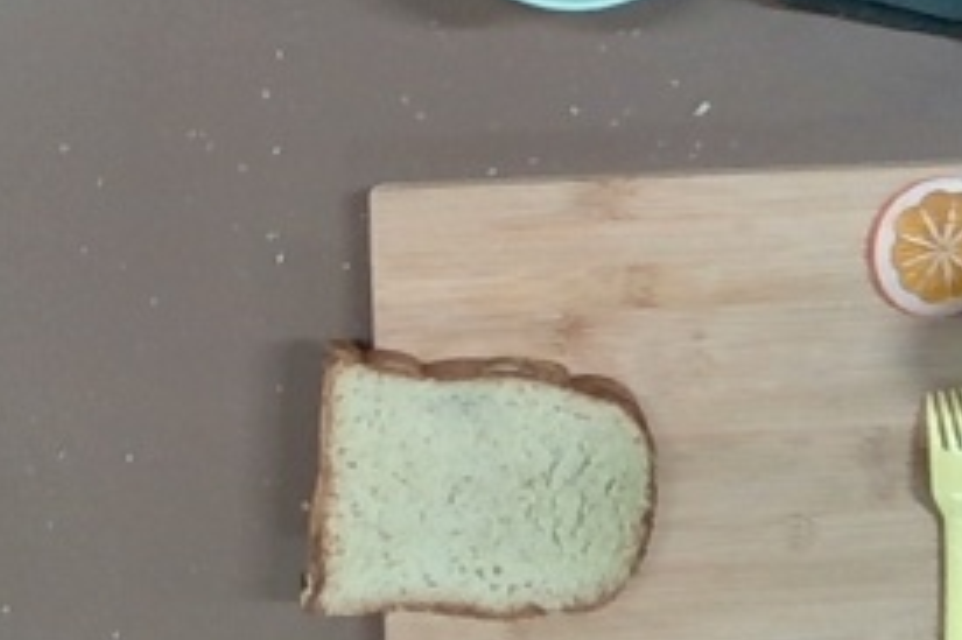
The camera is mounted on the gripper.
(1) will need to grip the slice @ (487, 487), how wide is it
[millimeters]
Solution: 139 millimeters
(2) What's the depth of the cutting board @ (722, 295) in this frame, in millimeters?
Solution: 561 millimeters
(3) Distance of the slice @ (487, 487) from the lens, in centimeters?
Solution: 55.6 centimeters
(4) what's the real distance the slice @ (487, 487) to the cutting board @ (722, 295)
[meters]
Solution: 0.125 meters
